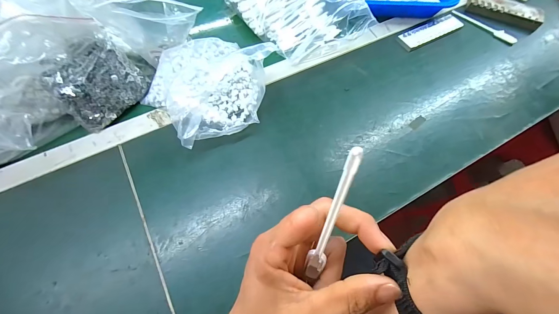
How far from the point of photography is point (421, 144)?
40.7 centimetres

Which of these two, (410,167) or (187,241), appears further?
(410,167)

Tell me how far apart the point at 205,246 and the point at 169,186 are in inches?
4.18

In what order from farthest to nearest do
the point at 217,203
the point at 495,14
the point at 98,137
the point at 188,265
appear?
the point at 495,14 > the point at 98,137 > the point at 217,203 > the point at 188,265

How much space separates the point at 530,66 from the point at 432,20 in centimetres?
20.5

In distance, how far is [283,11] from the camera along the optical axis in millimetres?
522

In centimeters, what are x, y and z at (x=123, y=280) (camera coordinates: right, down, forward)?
(-19.3, 15.3, 30.8)

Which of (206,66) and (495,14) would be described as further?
(495,14)

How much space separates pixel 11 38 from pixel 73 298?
32.1cm

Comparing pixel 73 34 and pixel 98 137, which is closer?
pixel 73 34

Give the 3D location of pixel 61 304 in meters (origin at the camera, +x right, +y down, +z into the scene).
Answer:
(-0.259, 0.175, 0.296)

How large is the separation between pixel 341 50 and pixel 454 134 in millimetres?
255

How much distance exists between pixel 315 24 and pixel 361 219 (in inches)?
18.59

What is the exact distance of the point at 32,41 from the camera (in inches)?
12.29

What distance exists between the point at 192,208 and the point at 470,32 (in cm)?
64.2

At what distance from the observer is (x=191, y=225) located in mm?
342

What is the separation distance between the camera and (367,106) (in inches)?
17.30

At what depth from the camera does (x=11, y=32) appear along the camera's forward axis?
302 mm

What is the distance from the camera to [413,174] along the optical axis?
15.06 inches

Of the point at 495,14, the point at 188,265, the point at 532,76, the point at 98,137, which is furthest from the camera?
the point at 495,14

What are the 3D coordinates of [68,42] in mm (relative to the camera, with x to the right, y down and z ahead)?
(-292, -159, 345)

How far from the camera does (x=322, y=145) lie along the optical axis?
40.7 centimetres

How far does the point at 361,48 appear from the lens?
0.500 meters
